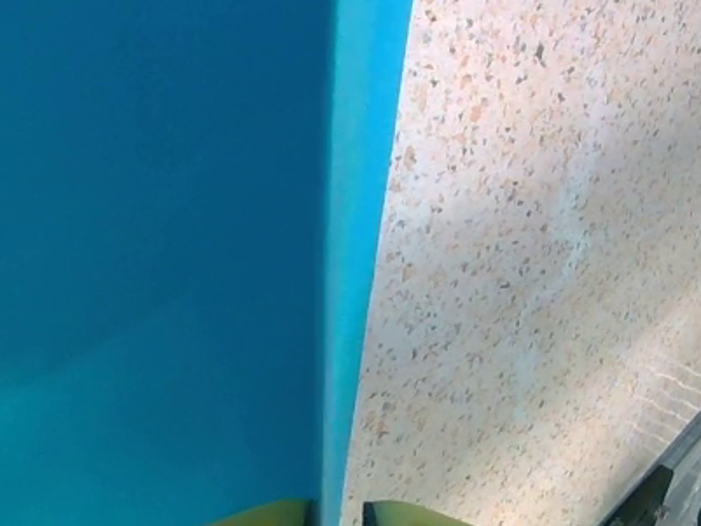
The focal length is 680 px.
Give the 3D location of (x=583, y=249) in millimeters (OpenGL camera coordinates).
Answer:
(81, 5, -240)

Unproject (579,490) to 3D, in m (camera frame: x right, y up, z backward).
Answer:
(0.120, -0.119, -0.355)

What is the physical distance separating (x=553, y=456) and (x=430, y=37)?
21.9cm

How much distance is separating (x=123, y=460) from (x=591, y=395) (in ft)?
0.811

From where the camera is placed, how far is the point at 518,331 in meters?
0.226

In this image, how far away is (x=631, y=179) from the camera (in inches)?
9.85

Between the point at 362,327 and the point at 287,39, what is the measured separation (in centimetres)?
7.4

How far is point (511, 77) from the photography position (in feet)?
0.554

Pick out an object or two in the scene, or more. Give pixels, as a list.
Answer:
- thin wall (359,124)

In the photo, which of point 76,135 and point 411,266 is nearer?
point 76,135

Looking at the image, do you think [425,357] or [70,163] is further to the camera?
[425,357]

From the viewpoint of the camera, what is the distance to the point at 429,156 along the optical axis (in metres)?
0.156

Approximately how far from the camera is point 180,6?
0.093m

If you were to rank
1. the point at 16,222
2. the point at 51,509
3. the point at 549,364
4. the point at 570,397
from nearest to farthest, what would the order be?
the point at 16,222 < the point at 51,509 < the point at 549,364 < the point at 570,397

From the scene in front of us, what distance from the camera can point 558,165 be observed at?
0.204m

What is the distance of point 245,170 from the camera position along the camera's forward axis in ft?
0.364

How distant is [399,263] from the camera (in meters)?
0.162

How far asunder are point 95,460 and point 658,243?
10.29 inches
